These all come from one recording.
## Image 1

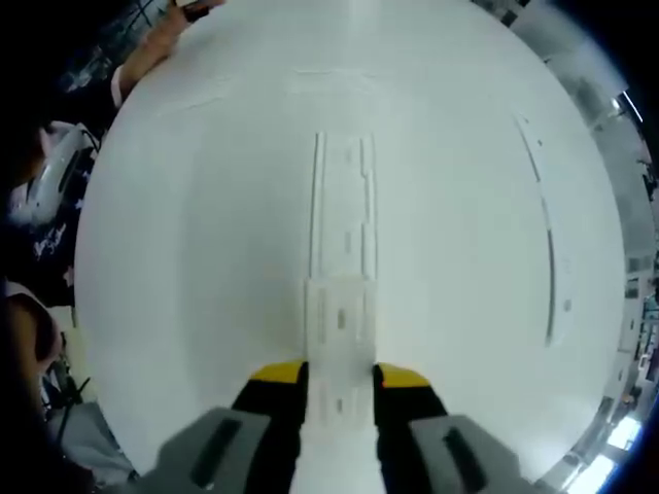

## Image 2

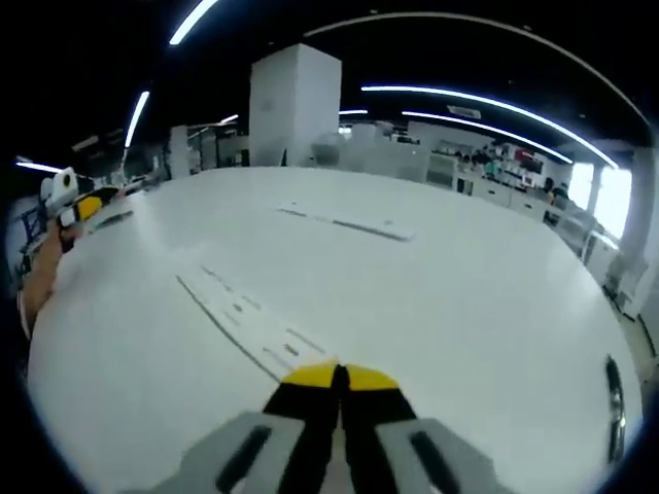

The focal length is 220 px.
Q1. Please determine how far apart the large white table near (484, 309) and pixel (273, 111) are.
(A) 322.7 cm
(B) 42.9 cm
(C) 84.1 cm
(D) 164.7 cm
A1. (A)

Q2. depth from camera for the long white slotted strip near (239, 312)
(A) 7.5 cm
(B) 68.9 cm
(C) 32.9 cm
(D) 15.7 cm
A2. (D)

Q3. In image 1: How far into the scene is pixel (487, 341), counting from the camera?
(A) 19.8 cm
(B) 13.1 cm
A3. (B)

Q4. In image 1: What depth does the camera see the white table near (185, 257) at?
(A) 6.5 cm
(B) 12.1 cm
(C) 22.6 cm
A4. (B)

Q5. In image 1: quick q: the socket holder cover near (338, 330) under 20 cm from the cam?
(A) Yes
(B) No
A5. (A)

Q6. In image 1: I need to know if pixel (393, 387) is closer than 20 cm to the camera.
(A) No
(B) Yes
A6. (B)

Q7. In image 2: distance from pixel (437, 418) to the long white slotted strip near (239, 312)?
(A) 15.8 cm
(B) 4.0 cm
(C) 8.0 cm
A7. (A)

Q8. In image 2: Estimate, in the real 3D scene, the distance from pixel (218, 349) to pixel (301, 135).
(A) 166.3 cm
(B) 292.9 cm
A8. (B)

